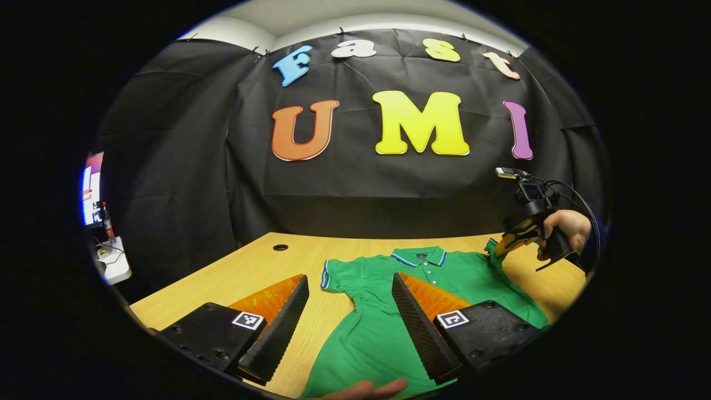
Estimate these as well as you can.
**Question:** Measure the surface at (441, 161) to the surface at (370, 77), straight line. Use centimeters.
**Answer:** 50.5 cm

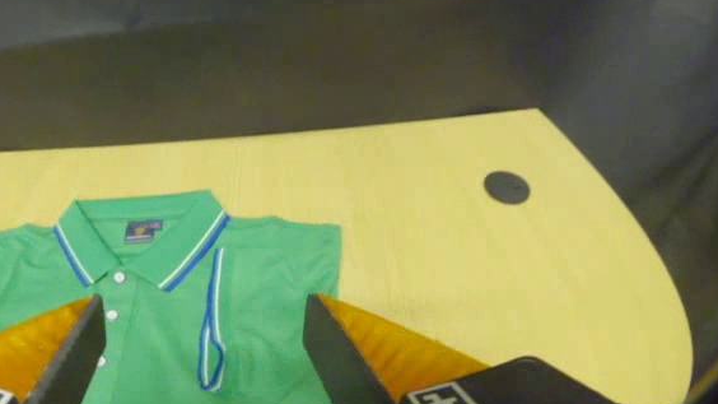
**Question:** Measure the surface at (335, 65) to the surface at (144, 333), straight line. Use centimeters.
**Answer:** 33.7 cm

